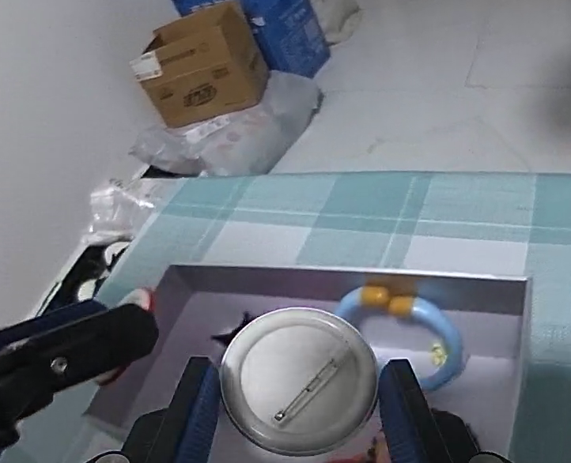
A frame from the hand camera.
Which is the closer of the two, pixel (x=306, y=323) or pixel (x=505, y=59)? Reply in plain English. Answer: Of pixel (x=306, y=323) and pixel (x=505, y=59), the camera is closer to pixel (x=306, y=323).
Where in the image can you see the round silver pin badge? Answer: (x=299, y=382)
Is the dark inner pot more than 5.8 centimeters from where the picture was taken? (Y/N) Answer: I can't find the dark inner pot in this picture.
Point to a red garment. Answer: I can't see the red garment here.
